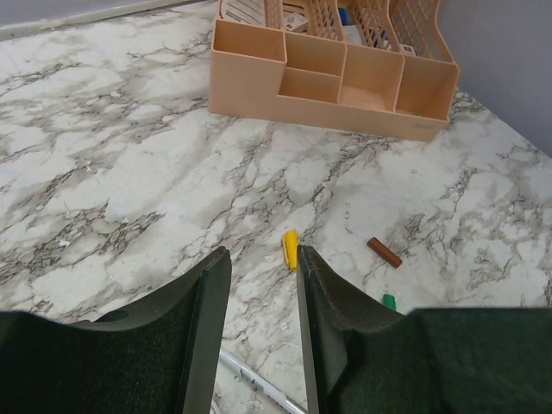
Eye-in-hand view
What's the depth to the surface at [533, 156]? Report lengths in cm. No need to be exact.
54 cm
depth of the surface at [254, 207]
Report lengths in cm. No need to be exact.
37 cm
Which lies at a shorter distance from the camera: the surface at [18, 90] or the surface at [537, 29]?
the surface at [18, 90]
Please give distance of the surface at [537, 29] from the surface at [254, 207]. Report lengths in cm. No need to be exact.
51 cm
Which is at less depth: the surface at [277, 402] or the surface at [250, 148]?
the surface at [277, 402]
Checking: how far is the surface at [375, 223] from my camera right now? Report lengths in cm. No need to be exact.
40 cm
